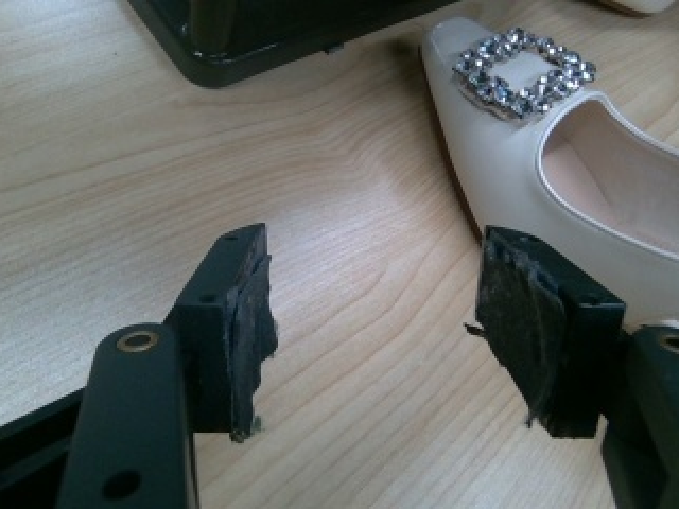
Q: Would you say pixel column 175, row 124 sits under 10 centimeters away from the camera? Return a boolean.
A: false
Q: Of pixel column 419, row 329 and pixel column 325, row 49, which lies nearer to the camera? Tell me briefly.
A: Pixel column 419, row 329, I think.
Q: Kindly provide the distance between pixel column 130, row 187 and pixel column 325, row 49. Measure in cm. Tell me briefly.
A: About 10.9 centimeters, straight-line.
